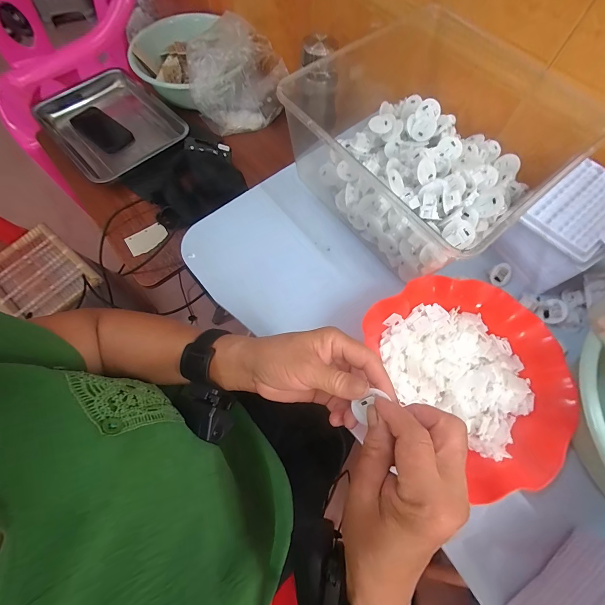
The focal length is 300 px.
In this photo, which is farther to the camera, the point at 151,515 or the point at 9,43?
the point at 9,43

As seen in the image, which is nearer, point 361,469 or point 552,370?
point 361,469

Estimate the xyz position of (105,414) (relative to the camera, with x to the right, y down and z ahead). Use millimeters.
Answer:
(-142, 80, 217)

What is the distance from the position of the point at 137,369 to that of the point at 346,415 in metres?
0.212

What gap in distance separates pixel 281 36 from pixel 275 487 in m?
0.959

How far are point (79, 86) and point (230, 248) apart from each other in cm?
70.1

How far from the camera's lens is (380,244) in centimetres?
41.6

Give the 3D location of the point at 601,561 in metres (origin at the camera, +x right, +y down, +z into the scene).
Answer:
(0.274, 0.238, 0.276)

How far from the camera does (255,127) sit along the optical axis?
2.502 ft

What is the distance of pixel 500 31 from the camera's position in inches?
16.02

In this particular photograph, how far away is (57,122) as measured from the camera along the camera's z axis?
754 mm

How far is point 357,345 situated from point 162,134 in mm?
783

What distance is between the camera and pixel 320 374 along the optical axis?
240mm

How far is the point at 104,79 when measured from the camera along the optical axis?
0.761 m

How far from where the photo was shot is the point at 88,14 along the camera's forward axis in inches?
59.92

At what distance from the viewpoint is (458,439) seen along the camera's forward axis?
19.2cm

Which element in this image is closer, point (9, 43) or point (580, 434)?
point (580, 434)

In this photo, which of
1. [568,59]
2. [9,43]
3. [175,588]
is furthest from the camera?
[9,43]

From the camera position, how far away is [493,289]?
35.4 cm

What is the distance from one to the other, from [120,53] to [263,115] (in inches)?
15.40

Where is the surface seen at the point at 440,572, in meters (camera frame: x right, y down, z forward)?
(0.374, 0.731, 0.813)

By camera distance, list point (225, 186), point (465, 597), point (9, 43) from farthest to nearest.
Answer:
point (9, 43)
point (465, 597)
point (225, 186)

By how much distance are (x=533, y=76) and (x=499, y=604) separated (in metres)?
0.620
